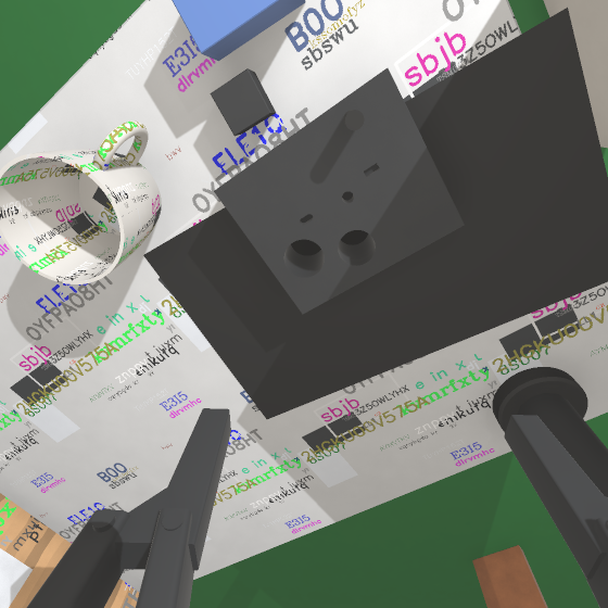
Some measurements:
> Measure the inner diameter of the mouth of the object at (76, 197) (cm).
8.8
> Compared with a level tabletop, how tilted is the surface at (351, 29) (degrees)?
0
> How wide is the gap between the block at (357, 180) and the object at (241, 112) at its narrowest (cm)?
2.1
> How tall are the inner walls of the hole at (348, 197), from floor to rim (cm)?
1.3
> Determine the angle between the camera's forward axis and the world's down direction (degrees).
26
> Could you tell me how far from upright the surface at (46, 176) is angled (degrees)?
5
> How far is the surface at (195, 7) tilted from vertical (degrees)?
90
